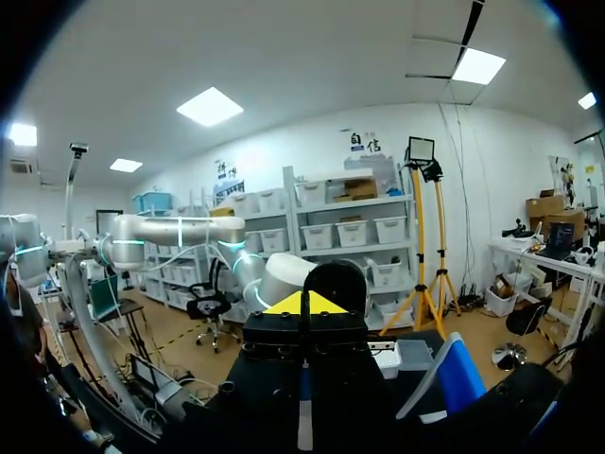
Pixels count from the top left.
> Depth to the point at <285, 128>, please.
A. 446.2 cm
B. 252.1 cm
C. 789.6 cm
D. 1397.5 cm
B
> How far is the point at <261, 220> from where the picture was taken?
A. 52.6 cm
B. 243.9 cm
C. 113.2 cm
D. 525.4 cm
B
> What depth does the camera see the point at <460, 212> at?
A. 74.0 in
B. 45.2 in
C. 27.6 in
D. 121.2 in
A
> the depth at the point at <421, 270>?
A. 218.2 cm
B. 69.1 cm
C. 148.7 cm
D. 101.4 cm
C
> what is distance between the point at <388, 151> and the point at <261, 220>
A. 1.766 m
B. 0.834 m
A
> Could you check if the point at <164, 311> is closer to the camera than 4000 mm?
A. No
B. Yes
B
